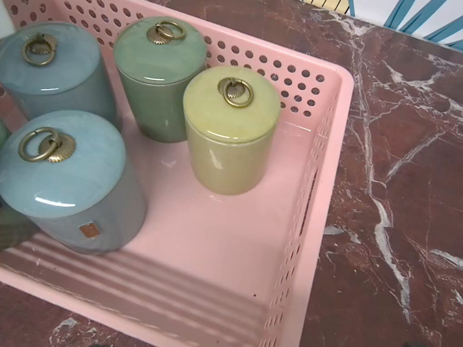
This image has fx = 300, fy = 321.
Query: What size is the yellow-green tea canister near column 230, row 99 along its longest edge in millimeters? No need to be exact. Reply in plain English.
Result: Around 108 millimetres, longest side.
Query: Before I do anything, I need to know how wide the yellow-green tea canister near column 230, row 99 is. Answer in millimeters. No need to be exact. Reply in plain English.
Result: I'd say 71 millimetres.
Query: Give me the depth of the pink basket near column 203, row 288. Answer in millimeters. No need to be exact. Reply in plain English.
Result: 261 millimetres or so.
